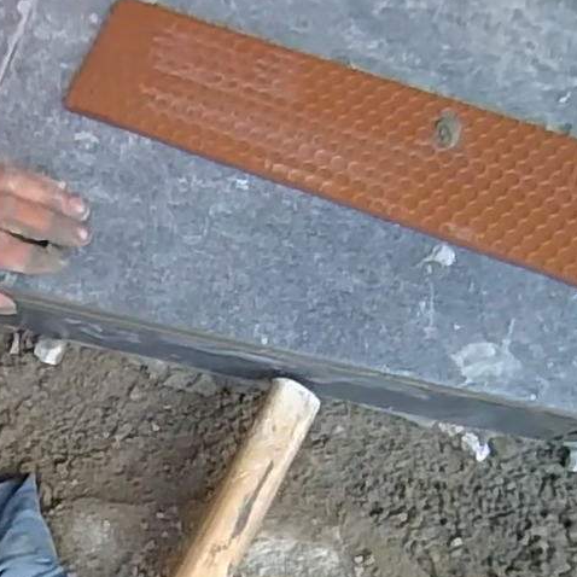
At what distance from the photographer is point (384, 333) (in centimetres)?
40.9

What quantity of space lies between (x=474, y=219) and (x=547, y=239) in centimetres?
4.3

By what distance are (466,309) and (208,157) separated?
0.18 metres

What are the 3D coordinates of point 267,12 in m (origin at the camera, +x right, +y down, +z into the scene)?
(-0.014, -0.187, 0.471)

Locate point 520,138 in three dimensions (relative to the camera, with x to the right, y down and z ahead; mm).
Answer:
(143, -93, 433)

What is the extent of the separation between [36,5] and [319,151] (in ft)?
0.73

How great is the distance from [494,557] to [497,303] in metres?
0.18

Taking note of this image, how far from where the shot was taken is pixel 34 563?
419 mm

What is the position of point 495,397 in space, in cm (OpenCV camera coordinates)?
(11.8, 6.2, 40.6)

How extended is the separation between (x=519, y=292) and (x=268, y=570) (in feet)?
0.76

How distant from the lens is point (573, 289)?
0.42m

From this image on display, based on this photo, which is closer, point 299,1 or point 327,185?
point 327,185

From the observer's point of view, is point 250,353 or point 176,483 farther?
point 176,483

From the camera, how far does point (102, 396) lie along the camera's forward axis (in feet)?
1.66

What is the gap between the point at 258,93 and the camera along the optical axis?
0.44 m

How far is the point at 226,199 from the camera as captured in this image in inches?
16.95

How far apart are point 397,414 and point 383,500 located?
2.35 inches

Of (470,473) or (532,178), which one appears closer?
(532,178)

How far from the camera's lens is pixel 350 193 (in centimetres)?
42.3

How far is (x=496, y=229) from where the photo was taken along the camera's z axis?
41.8 centimetres

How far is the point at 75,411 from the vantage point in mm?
501
